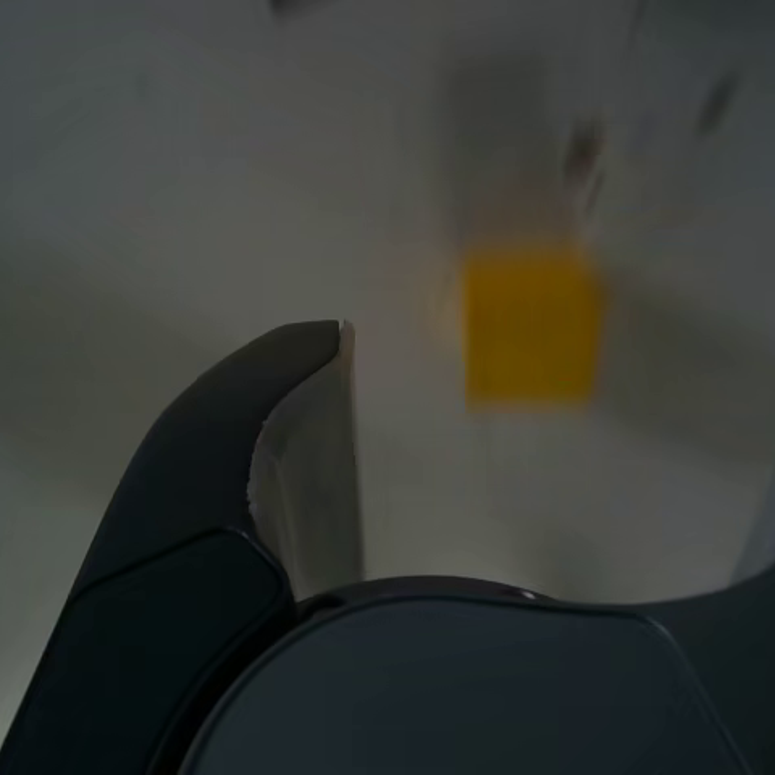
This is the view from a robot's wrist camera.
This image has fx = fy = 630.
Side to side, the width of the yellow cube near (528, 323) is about 4 cm.
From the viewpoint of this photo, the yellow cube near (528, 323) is 20 cm away.
